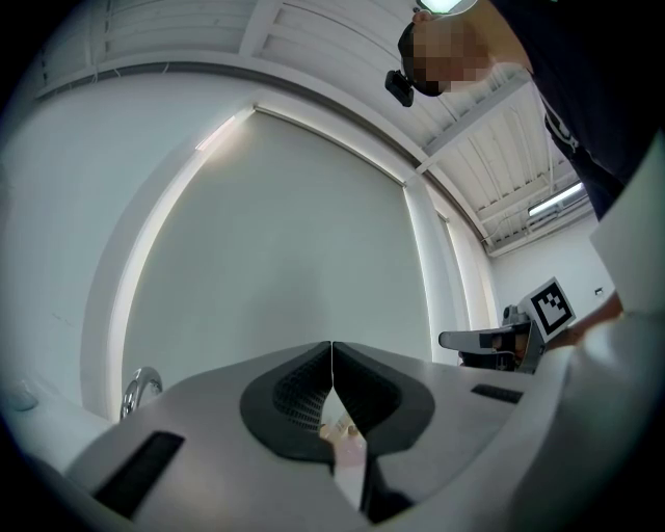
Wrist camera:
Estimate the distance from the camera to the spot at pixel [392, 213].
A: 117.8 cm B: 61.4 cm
A: 117.8 cm
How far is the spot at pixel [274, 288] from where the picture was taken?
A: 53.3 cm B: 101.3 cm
A: 53.3 cm
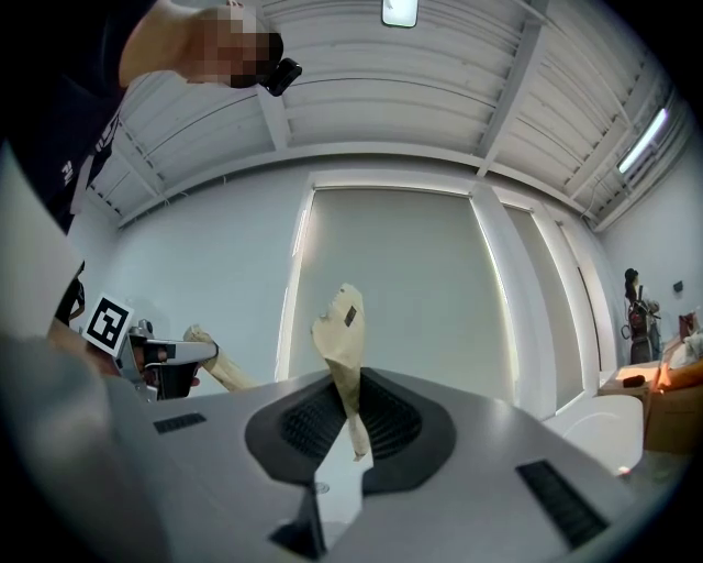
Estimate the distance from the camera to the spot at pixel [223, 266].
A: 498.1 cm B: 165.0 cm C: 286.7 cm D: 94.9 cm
D: 94.9 cm
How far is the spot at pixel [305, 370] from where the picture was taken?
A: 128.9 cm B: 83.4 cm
B: 83.4 cm
